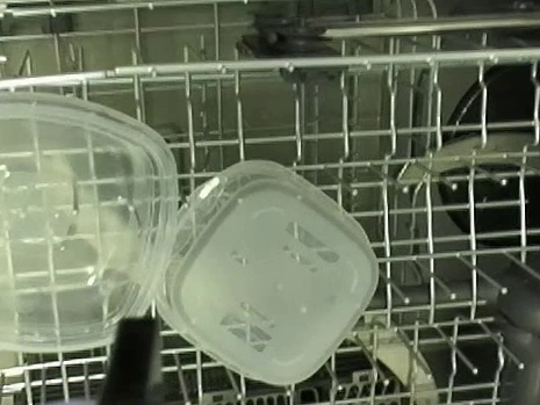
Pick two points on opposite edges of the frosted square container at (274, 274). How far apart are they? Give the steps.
Real size ≈ 15.2 cm
Edges: (207, 353), (321, 190)
Apparent size = √((321 - 207)² + (353 - 190)²) = 199 px
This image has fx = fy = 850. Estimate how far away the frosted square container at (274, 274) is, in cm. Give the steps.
Depth = focal length · real size / apparent size = 850 · 15.2 / 199 = 64.9 cm
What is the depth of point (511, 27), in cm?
67.7
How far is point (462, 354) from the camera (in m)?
0.841
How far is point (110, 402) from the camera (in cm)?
12.7
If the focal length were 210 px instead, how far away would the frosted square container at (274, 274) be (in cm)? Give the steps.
Depth = focal length · real size / apparent size = 210 · 15.2 / 199 = 16.0 cm
